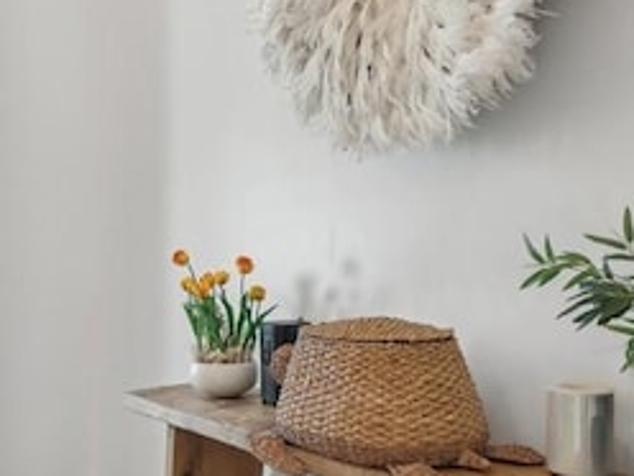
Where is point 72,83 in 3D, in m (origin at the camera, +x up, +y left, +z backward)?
(0.60, 0.95, -2.97)

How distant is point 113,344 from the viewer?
2.88 meters

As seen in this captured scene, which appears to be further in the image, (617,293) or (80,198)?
(80,198)

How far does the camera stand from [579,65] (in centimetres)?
149

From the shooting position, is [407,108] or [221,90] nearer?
[407,108]

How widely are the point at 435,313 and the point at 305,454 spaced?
45cm

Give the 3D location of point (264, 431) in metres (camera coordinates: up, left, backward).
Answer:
(-0.38, 0.11, -1.51)

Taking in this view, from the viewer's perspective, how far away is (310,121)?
5.94 ft

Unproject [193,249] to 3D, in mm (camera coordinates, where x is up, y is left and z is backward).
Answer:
(-38, 400, -2470)

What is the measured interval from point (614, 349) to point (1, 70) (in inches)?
90.4

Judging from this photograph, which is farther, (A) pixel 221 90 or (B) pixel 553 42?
(A) pixel 221 90

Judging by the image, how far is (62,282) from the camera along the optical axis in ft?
9.55

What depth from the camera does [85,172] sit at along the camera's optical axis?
2979mm

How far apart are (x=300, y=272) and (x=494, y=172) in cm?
61

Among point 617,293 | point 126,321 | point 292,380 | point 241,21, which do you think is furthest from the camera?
point 126,321

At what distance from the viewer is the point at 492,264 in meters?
1.61

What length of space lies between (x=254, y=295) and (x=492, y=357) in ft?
2.01

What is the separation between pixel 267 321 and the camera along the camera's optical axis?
1.99 meters

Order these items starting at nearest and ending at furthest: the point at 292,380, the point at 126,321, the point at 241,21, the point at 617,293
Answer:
the point at 617,293, the point at 292,380, the point at 241,21, the point at 126,321

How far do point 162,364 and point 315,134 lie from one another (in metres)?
1.04

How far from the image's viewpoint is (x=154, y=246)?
2684 mm

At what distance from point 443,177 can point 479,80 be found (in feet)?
0.97

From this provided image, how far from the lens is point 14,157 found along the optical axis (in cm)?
281
